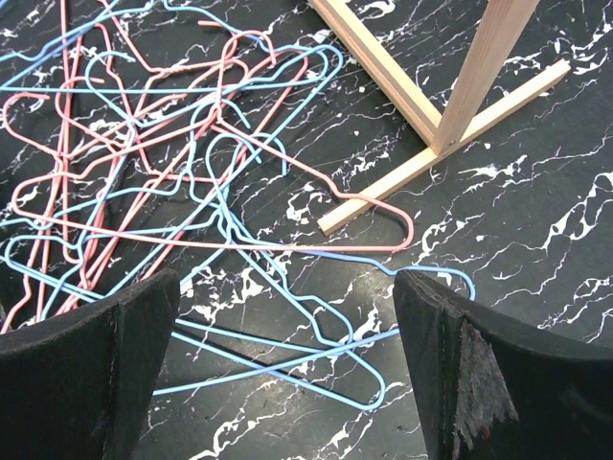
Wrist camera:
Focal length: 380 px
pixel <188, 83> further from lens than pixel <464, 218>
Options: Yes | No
Yes
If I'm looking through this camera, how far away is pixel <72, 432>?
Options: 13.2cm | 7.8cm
7.8cm
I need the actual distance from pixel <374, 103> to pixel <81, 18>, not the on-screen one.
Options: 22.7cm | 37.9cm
37.9cm
